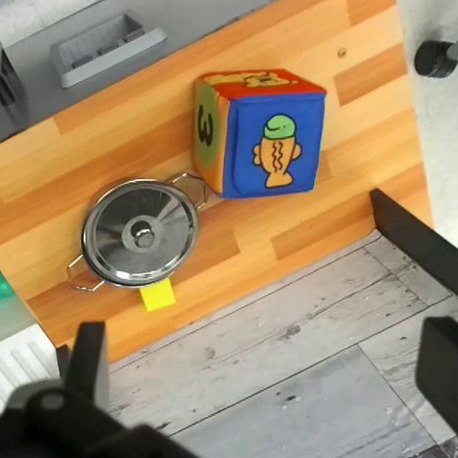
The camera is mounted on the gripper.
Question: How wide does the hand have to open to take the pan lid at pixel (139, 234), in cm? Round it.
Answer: Around 10 centimetres across.

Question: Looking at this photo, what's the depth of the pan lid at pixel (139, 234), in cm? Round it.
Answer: The camera is 50 centimetres from the pan lid at pixel (139, 234).

